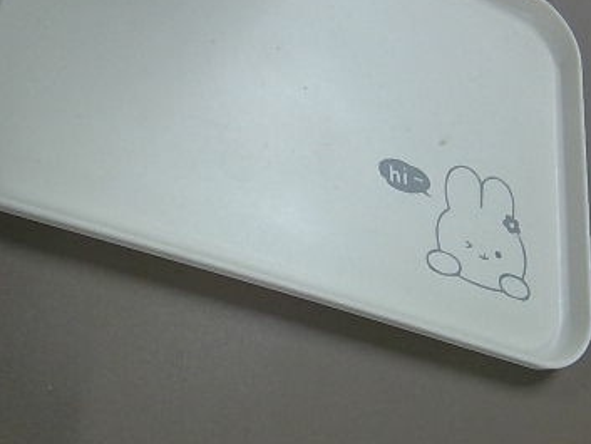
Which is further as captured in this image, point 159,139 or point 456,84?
point 456,84

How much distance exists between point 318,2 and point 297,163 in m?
0.093

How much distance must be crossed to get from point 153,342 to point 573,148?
26.4cm

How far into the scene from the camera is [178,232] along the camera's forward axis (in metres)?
0.301

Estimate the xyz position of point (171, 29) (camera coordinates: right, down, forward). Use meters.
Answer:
(-0.053, -0.082, 0.339)

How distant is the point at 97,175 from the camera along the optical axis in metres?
0.296

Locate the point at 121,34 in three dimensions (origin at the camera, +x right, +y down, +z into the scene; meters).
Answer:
(-0.072, -0.077, 0.326)

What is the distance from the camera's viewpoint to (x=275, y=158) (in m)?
0.338

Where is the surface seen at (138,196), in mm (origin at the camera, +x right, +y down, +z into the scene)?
(-60, -10, 300)

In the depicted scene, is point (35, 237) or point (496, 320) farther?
point (496, 320)

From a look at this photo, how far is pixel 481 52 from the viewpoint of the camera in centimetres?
42.8

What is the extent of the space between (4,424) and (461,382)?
0.625 feet

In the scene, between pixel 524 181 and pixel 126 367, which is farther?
pixel 524 181

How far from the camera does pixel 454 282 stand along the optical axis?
35.6cm

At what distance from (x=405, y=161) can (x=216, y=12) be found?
0.110 m

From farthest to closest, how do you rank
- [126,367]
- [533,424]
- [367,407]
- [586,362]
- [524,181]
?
[524,181], [586,362], [533,424], [367,407], [126,367]

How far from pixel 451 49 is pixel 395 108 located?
6.0 cm

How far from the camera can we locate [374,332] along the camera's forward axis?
1.076ft

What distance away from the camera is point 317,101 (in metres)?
0.361

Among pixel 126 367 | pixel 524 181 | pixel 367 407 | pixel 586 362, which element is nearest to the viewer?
pixel 126 367

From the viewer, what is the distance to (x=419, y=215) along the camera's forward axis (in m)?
0.363

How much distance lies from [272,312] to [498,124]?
17.7cm

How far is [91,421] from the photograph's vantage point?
0.260m
